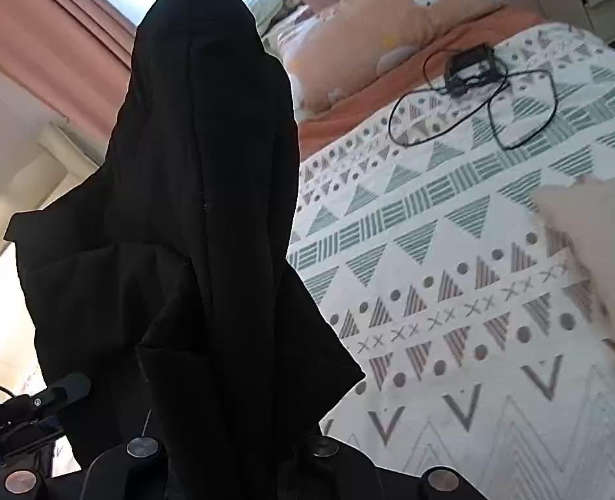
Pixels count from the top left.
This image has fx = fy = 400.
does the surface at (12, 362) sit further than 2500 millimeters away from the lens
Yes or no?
no
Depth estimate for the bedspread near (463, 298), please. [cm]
46.1
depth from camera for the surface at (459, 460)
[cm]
32.1
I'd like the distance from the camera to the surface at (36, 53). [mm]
1446
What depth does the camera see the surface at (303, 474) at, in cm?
8.7
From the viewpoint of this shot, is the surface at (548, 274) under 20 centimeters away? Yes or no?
no
